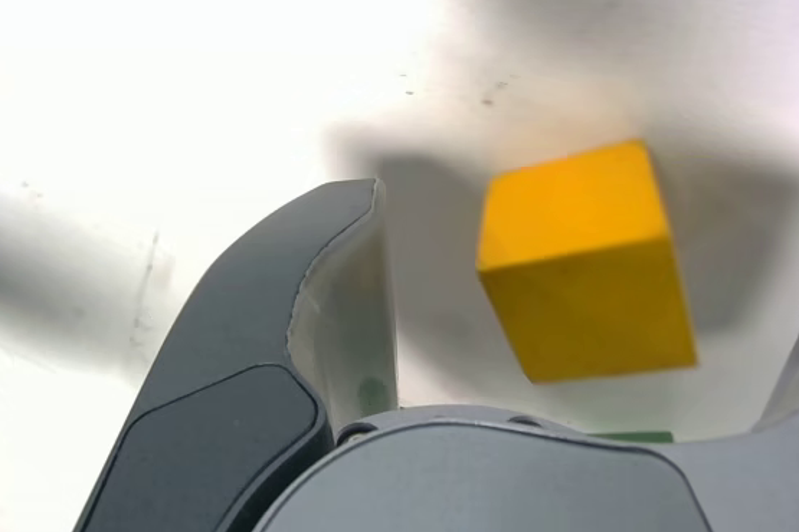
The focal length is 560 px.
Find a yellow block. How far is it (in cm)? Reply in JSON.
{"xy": [576, 263], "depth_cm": 11.8}
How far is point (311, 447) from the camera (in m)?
0.066
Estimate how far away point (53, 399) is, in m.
0.302
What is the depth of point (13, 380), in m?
0.300
